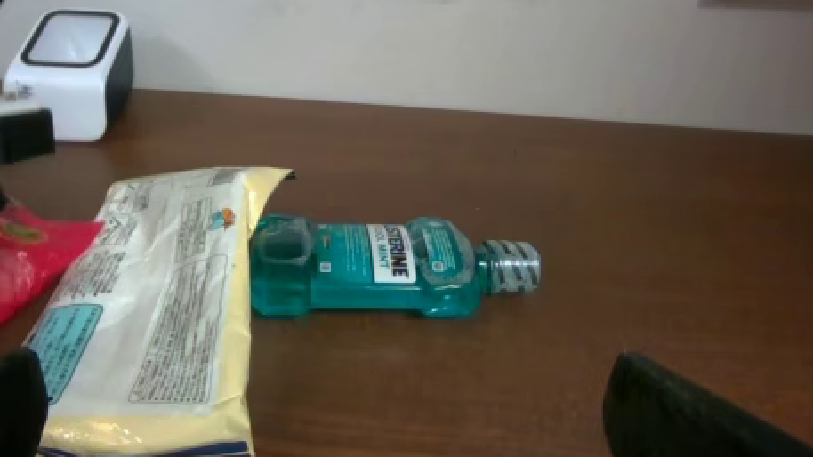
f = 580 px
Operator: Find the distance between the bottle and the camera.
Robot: 33.4 centimeters
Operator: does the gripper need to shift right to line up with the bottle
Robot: Yes
